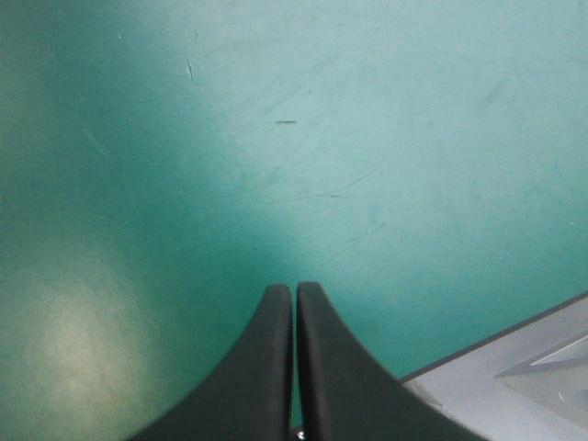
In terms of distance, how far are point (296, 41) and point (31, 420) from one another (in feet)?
0.68

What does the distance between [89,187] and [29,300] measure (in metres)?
0.06

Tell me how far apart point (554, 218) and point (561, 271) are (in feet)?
0.08

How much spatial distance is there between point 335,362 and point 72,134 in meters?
0.17

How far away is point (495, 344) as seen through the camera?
0.703ft

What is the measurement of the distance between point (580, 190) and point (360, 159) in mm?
106

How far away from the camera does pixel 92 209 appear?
205 millimetres

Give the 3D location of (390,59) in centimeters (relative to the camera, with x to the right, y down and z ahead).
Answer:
(4.7, -6.5, 21.5)

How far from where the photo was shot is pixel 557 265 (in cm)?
21.7

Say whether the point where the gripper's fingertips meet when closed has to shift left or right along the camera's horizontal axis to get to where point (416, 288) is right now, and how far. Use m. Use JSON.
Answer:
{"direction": "right", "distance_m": 0.057}

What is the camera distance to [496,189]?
216mm

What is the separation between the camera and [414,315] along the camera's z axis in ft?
0.70

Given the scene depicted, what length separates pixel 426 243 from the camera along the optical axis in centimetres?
21.3

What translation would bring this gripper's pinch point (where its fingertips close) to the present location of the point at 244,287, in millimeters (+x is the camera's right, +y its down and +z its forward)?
(-23, 9, 88)

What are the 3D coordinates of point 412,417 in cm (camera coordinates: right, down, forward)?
(1.7, 3.0, 6.3)

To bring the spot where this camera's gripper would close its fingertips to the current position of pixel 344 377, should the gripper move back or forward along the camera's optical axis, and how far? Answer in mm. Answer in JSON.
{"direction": "back", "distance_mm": 45}

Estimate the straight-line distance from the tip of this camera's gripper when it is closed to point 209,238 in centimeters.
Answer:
9.6

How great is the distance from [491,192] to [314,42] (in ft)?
0.36

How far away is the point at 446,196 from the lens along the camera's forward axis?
215mm

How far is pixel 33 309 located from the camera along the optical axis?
0.20 meters

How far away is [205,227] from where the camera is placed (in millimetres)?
208

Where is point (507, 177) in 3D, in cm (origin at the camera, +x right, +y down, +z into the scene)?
(10.3, -0.9, 21.7)
